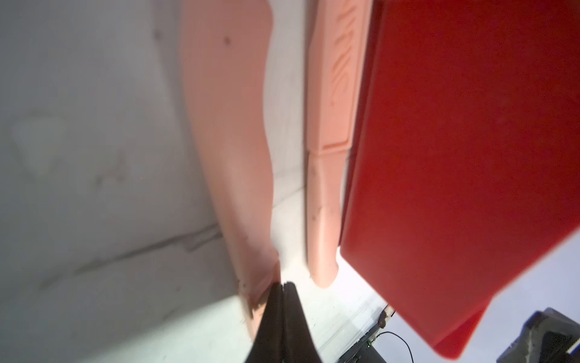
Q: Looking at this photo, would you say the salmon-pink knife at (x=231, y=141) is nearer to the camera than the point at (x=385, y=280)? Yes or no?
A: yes
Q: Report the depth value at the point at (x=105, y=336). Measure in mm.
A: about 59 millimeters
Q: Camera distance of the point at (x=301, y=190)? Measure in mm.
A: about 84 millimeters
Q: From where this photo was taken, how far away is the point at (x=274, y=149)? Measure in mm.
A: about 67 millimeters
